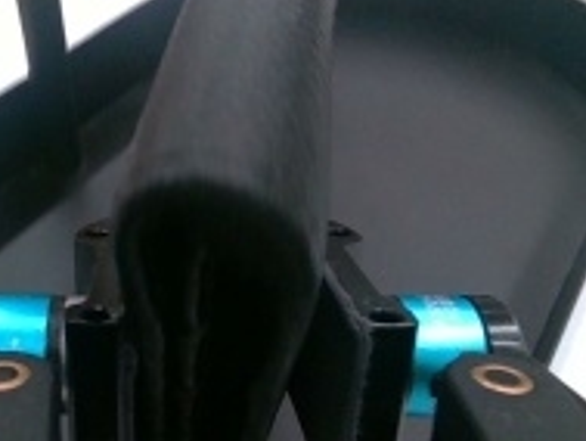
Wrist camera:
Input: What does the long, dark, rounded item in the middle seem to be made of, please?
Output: Soft fabric or felt-like material
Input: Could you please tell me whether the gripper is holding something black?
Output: Yes, there is a black item between the gripper's jaws.
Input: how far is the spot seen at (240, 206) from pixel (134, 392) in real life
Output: 2.9 centimetres.
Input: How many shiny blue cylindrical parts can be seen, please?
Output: There are two shiny blue cylindrical parts.
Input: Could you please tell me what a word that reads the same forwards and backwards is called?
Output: A word that reads the same forwards and backwards is called a palindrome.
